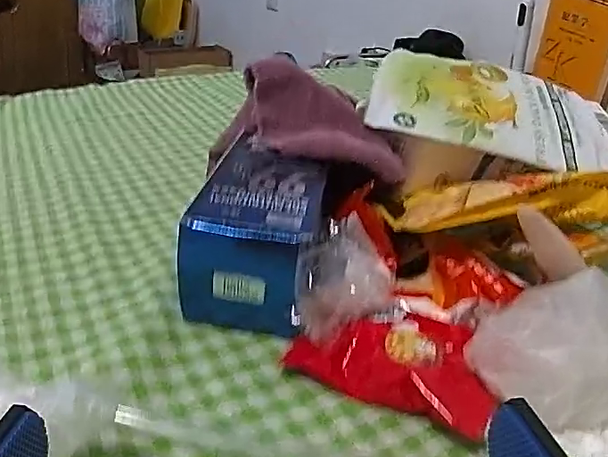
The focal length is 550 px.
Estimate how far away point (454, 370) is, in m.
0.223
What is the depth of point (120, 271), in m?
0.304
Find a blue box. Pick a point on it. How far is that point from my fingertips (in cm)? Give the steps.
Where the fingertips would meet: at (263, 398), depth ~ 13.1 cm
Blue box: at (245, 228), depth ~ 23.9 cm
Ahead = object depth - fingertip depth = 23.9 - 13.1 = 10.8 cm
Right of the fingertips ~ -0.8 cm
Down from the fingertips ~ -4.6 cm
Distance = sqrt(ahead**2 + right**2 + down**2) = sqrt(10.8**2 + (-0.8)**2 + (-4.6)**2) = 11.8 cm
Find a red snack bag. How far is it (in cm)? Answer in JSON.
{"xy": [394, 361], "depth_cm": 22.8}
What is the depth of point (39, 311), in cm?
26.9
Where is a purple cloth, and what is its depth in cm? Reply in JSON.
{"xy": [295, 115], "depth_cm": 31.7}
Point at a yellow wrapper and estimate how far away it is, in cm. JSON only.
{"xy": [607, 196], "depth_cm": 27.6}
